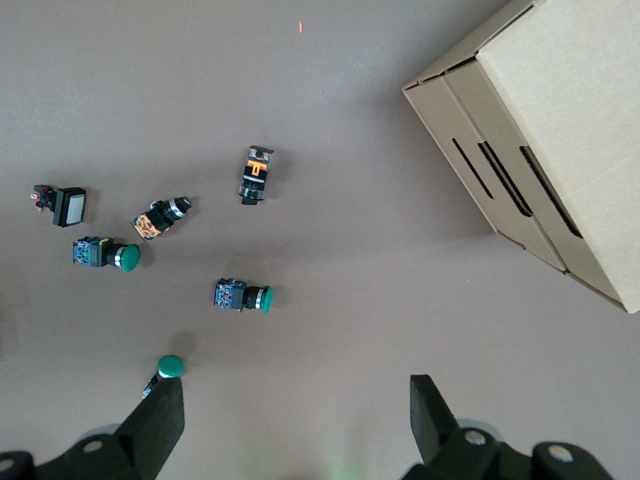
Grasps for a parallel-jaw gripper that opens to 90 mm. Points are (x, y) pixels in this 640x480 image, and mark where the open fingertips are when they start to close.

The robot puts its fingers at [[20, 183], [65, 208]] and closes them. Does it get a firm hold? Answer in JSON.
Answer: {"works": false, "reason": "finger_hits_object"}

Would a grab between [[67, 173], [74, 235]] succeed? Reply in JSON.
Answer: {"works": true}

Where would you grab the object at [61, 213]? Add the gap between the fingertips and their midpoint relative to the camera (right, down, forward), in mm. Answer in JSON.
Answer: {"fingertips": [[51, 175], [67, 232]], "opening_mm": 80, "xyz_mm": [-360, -51, 525]}

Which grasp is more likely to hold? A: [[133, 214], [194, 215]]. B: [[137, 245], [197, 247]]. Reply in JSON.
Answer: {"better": "A", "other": "misses"}

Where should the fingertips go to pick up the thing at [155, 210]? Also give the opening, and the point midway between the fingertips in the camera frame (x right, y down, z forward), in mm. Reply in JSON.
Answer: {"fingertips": [[151, 195], [179, 229]], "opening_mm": 58, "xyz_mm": [-216, -40, 531]}

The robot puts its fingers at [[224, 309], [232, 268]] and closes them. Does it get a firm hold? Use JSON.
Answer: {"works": true}

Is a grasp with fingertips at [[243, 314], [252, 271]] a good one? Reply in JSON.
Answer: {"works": true}

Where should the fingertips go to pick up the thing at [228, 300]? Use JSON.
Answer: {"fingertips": [[217, 277], [273, 305]]}

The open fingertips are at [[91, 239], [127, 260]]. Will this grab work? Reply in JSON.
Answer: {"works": false, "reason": "too_narrow"}

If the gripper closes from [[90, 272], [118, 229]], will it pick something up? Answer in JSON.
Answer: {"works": true}

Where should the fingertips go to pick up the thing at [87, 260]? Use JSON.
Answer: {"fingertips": [[109, 268], [110, 231]]}

